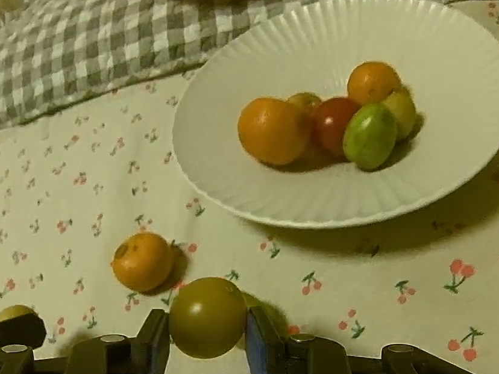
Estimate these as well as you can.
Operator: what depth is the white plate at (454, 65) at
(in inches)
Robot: 9.5 inches.
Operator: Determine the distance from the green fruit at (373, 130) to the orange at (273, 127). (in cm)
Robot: 5.4 centimetres.
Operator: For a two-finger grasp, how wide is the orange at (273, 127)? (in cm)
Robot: 4.0 centimetres.
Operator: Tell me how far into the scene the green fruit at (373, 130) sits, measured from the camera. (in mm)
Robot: 217 millimetres.
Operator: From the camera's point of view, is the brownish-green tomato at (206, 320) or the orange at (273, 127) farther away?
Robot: The orange.
